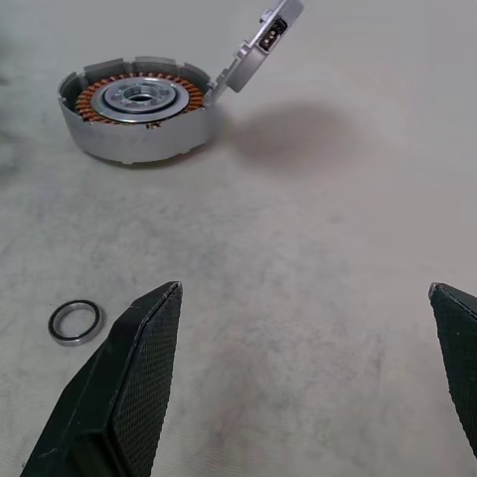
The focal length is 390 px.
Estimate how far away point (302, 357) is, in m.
0.146
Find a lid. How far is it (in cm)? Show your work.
Pixel: (278, 20)
Endpoints: (242, 45), (264, 61)
Size in the image = sqrt((264 - 242)^2 + (61 - 45)^2) = 27 px
Actual size ≈ 1.2 cm
Depth = focal length * actual size / size in the image = 390 * 1.2 / 27 = 17.3 cm
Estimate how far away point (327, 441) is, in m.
0.124
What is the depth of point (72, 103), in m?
0.226
